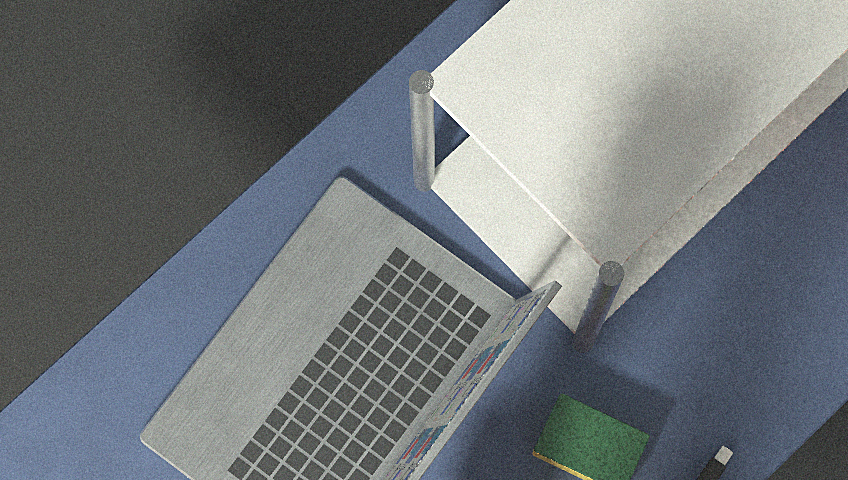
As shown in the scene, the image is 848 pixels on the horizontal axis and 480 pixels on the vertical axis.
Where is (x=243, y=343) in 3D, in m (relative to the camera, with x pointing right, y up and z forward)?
(-0.170, -0.097, 1.938)

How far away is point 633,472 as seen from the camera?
1882mm

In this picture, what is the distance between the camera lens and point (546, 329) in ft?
6.399

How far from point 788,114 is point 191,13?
3.204 ft

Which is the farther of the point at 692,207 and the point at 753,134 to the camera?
the point at 692,207

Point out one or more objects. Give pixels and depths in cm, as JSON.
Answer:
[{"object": "plug", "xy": [716, 465], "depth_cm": 190.8}]

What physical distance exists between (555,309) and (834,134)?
32.3 cm

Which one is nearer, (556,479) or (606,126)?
(606,126)

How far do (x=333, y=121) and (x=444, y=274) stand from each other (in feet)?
0.615

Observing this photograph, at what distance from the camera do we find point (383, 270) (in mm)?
1950

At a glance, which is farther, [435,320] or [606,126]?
[435,320]

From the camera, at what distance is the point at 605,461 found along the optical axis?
1.884 metres

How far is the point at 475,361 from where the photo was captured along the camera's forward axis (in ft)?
6.191

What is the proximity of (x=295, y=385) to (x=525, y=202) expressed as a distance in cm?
27.9

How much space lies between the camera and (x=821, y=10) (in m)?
1.668

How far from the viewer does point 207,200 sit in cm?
263.2

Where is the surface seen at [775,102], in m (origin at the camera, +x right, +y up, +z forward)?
(0.281, 0.110, 1.651)

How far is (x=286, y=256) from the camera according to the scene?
1.955 meters
